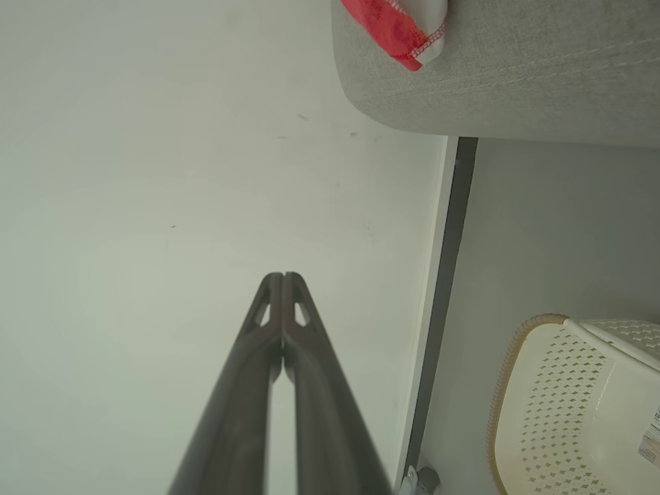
Prompt: Quick one: depth of the spot at pixel [205, 227], in cm?
Response: The camera is 63.1cm from the spot at pixel [205, 227].

Prompt: From the camera's point of view, which is nearer: the grey cushion near [544, 82] or the spot at pixel [497, 269]?
Response: Going with the grey cushion near [544, 82].

Prompt: Find the distance between the spot at pixel [515, 458] and the grey cushion near [544, 82]. In cm, please.
Response: My estimate is 52.7cm.

Prompt: How far is the spot at pixel [205, 227] from the spot at pixel [570, 50], in cm?
Response: My estimate is 58.1cm.

